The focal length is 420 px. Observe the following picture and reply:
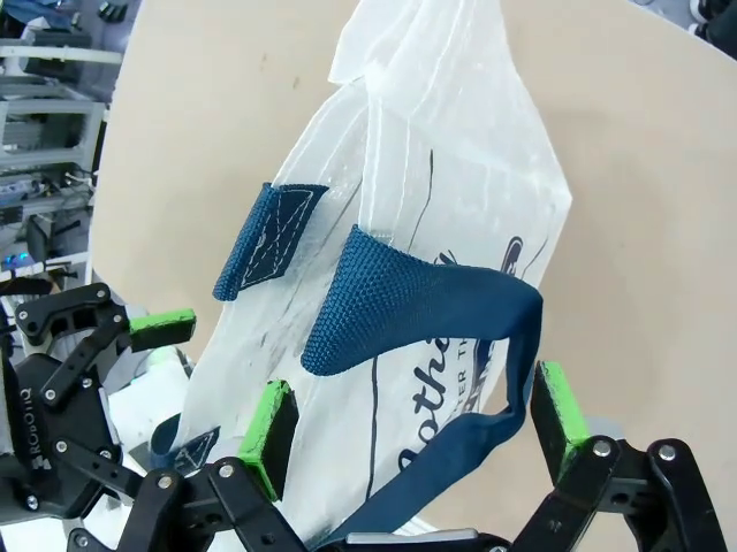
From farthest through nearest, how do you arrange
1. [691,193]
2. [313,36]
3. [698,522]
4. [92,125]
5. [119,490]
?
[92,125], [313,36], [691,193], [119,490], [698,522]

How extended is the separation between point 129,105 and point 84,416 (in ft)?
1.80

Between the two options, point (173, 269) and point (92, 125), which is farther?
point (92, 125)

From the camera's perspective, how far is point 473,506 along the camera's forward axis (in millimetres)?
404

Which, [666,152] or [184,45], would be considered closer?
[666,152]

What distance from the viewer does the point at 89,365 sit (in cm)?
17.3

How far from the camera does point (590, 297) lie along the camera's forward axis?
33.4 cm

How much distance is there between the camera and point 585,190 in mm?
323

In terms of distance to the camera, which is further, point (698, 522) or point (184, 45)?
point (184, 45)

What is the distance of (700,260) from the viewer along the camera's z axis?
28.9cm

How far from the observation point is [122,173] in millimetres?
541

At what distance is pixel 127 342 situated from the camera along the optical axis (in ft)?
0.65

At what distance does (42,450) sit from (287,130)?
38.2 centimetres

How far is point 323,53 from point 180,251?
1.006ft

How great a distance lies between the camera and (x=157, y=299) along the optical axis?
54.0 cm

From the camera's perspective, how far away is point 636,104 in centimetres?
29.1

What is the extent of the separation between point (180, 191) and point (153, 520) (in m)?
0.50

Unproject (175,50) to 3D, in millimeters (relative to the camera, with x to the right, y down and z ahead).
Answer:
(-278, -327, 473)

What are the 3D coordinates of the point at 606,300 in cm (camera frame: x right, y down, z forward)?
(20.4, 1.5, 32.9)

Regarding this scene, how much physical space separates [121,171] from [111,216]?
0.07m

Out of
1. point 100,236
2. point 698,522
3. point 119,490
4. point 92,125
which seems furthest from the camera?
point 92,125

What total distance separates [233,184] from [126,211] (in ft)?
0.74

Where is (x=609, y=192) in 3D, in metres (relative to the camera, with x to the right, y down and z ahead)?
(0.202, -0.079, 0.315)
